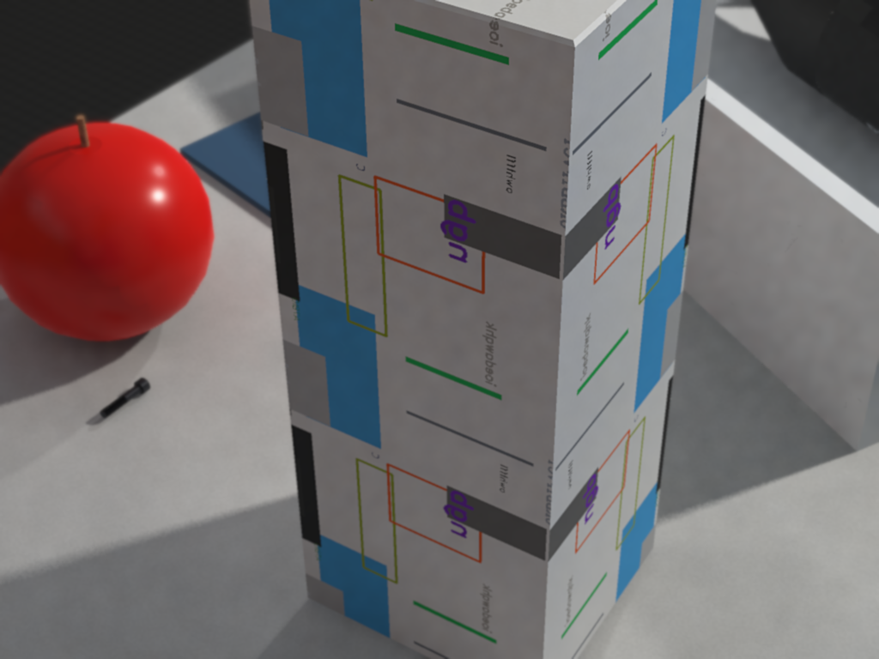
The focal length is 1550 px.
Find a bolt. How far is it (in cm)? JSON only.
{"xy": [126, 396], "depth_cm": 48.3}
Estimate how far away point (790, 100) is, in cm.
61.3
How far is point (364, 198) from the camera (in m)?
0.32
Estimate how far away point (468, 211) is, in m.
0.31
